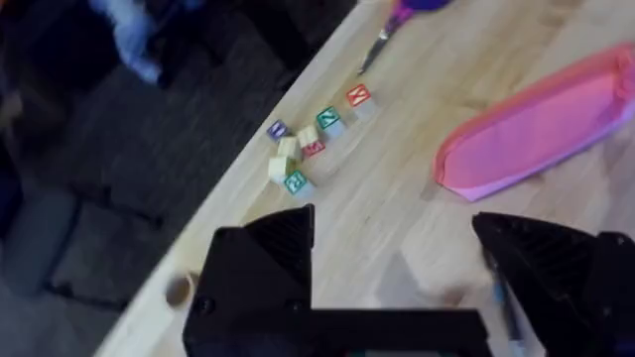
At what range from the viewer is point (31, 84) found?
2601 millimetres

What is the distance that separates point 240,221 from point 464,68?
402 mm

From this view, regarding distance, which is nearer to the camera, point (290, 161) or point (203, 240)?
point (290, 161)

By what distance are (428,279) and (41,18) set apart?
9.786 feet

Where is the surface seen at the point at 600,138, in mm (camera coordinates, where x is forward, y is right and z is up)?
(402, 318, 49)

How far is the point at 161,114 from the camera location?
7.390 ft

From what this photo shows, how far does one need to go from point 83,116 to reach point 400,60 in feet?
9.19

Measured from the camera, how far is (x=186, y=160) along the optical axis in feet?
6.62

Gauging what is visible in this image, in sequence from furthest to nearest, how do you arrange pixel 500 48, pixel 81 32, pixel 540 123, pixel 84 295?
pixel 81 32 → pixel 84 295 → pixel 500 48 → pixel 540 123

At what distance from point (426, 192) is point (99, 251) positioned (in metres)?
2.18

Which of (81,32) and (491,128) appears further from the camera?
(81,32)

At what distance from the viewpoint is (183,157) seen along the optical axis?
203.6 centimetres

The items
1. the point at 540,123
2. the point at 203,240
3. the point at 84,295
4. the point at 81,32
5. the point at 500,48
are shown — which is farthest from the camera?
the point at 81,32

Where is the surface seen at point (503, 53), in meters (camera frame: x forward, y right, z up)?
(0.485, 0.253, 0.173)

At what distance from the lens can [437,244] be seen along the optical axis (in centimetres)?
43.9

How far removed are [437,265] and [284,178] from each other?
0.805ft

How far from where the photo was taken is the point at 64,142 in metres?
2.65

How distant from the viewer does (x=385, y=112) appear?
0.53 m

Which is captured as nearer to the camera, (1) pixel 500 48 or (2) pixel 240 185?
(1) pixel 500 48

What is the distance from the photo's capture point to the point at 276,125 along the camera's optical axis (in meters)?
0.57

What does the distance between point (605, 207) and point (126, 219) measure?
2206 millimetres

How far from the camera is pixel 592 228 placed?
1.237 feet

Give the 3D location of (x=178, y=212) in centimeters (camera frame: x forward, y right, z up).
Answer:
(191.9, -72.6, -16.2)
